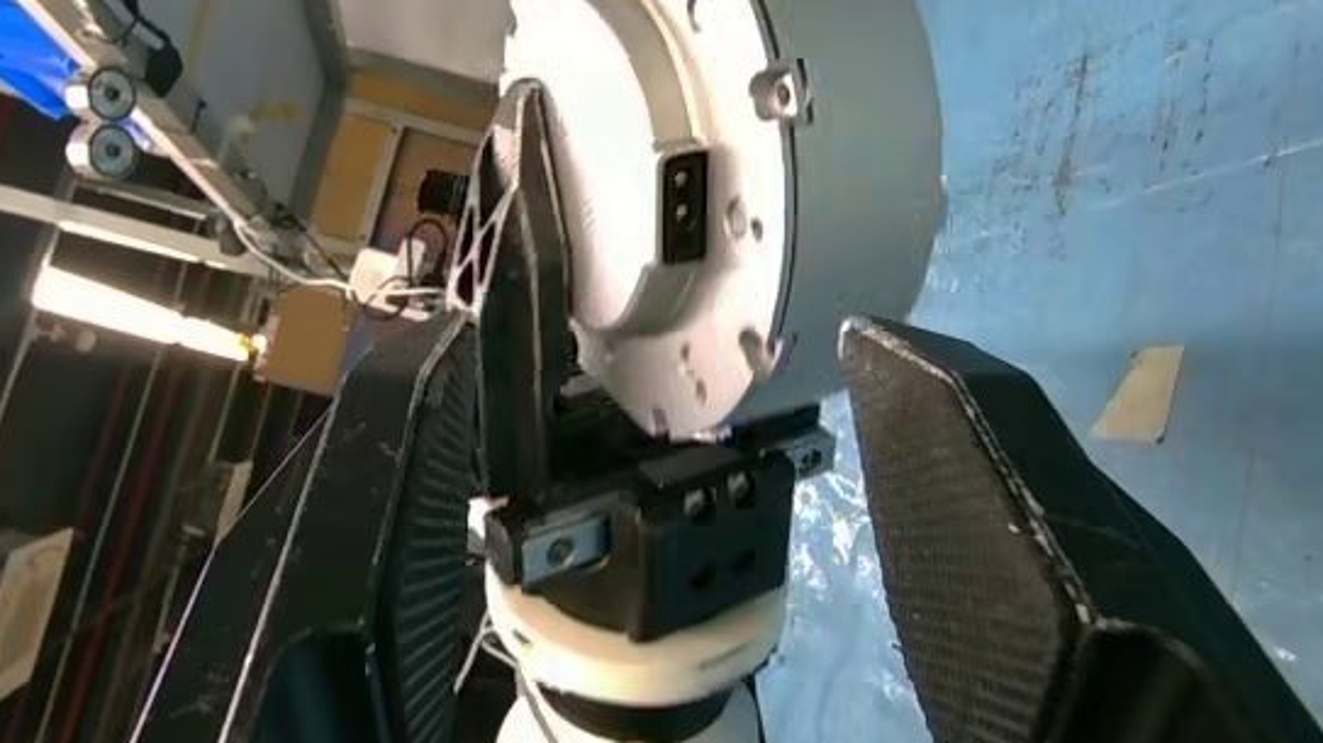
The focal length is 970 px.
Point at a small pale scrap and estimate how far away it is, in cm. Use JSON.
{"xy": [1136, 412], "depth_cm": 24.4}
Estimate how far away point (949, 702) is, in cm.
7.7
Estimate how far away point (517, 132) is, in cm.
14.8
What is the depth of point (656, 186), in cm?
12.2
